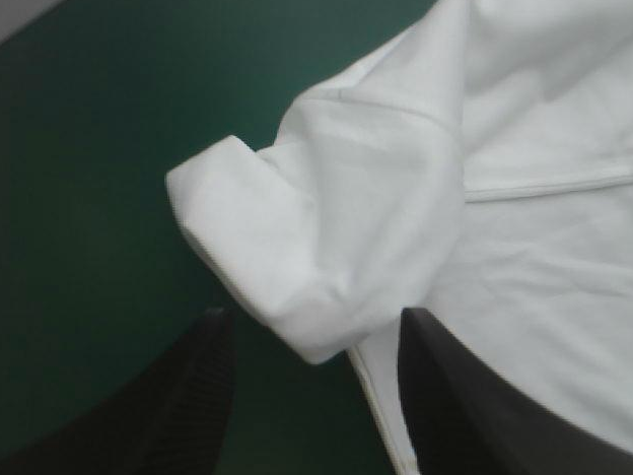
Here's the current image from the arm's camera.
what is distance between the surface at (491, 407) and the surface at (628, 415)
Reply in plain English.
They're about 16.9 cm apart.
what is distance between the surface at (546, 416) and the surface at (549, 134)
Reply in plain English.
They're about 18.4 cm apart.
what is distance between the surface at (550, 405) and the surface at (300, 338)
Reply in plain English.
They're about 11.4 cm apart.
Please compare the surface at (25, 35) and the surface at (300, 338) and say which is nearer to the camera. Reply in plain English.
Pretty sure it's the surface at (300, 338).
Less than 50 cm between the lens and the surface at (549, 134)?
yes
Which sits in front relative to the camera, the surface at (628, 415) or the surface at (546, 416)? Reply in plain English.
The surface at (546, 416) is closest.
